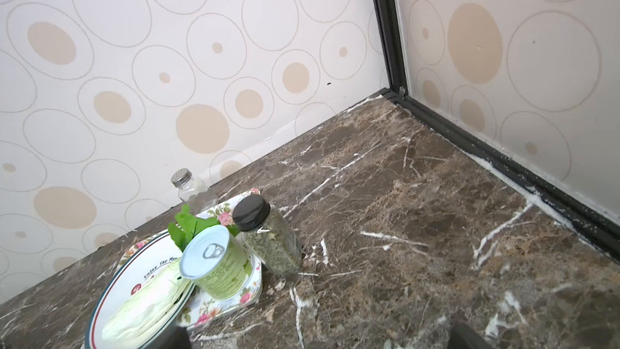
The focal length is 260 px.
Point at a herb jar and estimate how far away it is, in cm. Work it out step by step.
Location: (268, 235)
Opposite edges: (239, 202), (299, 269)
Apparent size = √((299 − 239)² + (269 − 202)²) = 90 px
True size ≈ 11.2 cm
Distance from the camera = focal length × true size / apparent size = 260 × 11.2 / 90 = 32.4 cm
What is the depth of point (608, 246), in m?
0.255
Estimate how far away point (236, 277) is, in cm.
34.6
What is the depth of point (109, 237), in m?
0.625
